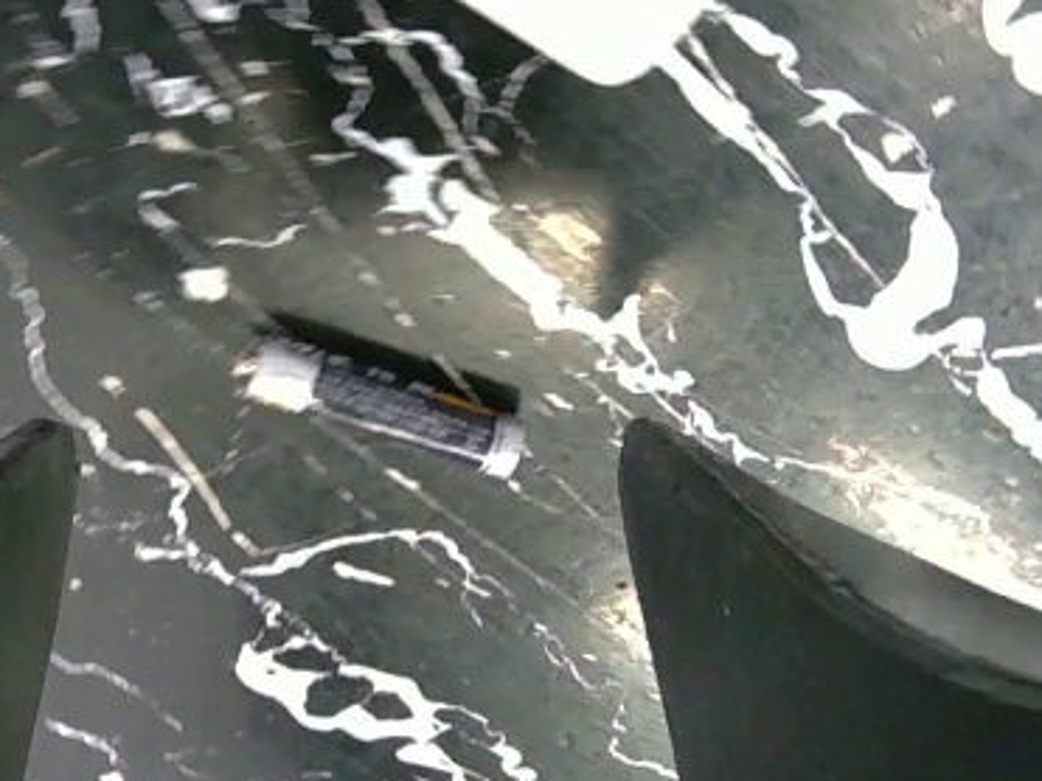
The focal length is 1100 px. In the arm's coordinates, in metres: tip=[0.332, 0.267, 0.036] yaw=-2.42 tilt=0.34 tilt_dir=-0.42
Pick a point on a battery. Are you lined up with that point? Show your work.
Battery: at (293, 375)
Where the gripper would land: (375, 361)
Offset right in the image ≈ -0.013 m
Offset up in the image ≈ -0.001 m
Image right, in the arm's axes = (cos(yaw), sin(yaw)) = (cos(-2.42), sin(-2.42)) = (-0.751, -0.661)
Image up, in the arm's axes = (-sin(yaw), cos(yaw)) = (0.661, -0.751)
Move = offset right × image right + offset up × image up = -0.013 × (-0.751, -0.661) + (-0.001) × (0.661, -0.751) = (0.009, 0.009) m
Target = tip + move = (0.332, 0.267) + (0.009, 0.009) = (0.341, 0.276) m
Length of the move = √(0.009² + 0.009²) = 0.013 m
Lined up (within 0.02 m)? 0.013 < 0.02, so yes
